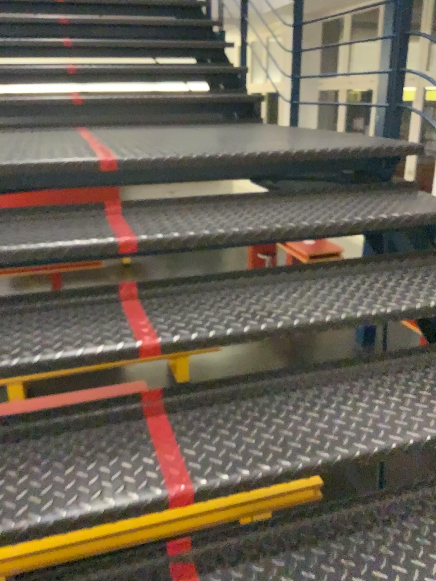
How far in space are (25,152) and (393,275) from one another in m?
1.49

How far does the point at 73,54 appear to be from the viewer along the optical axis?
11.2 feet

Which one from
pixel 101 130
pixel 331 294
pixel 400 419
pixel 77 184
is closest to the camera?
pixel 400 419

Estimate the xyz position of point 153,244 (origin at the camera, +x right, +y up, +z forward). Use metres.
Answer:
(-0.18, 0.13, 1.40)

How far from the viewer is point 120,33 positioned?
11.8 feet

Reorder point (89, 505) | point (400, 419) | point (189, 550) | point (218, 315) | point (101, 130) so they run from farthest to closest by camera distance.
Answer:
point (101, 130) > point (218, 315) > point (400, 419) > point (189, 550) > point (89, 505)

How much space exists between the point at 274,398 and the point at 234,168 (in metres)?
0.89

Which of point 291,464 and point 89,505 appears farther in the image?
point 291,464

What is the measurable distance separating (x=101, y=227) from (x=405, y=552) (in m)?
1.11

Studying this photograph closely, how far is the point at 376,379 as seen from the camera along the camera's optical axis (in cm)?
135

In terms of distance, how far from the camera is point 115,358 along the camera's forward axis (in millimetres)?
1154

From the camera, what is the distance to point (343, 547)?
1054 millimetres

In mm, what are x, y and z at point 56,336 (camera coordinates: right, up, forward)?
(-381, -109, 1205)

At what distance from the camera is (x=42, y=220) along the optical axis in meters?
1.54

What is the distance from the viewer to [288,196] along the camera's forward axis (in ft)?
5.68

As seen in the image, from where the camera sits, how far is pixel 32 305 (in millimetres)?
1373

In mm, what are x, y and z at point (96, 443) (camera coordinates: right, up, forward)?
(-262, -331, 1106)

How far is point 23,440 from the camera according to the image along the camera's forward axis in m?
1.12

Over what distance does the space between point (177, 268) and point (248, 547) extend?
802mm

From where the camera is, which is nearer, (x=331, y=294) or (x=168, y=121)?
(x=331, y=294)

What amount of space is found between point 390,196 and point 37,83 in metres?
2.44

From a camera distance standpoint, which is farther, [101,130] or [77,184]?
[101,130]

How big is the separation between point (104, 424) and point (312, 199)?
1008 millimetres
